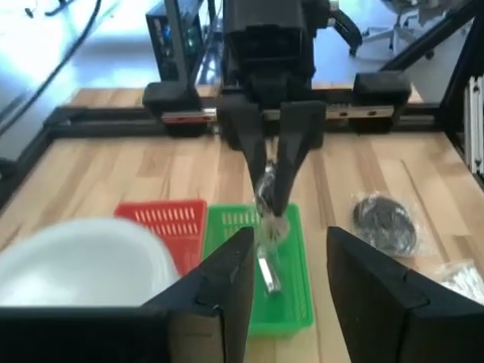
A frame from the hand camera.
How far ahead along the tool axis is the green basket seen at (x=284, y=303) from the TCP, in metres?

0.204 m

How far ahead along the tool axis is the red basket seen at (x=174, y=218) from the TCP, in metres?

0.279 m

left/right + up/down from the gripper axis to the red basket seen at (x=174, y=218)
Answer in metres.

Left 0.126 m / down 0.127 m

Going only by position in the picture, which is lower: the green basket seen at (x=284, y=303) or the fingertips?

The green basket seen at (x=284, y=303)

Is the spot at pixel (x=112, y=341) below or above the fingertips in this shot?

Below

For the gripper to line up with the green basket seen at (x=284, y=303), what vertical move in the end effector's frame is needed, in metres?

Down 0.196 m

